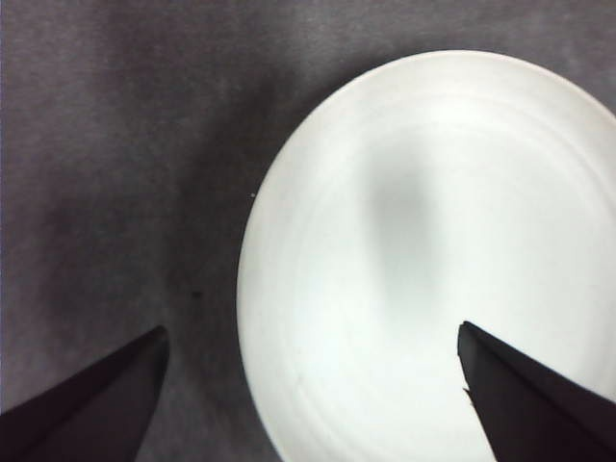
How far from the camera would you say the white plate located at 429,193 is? Maybe 8.1 inches.
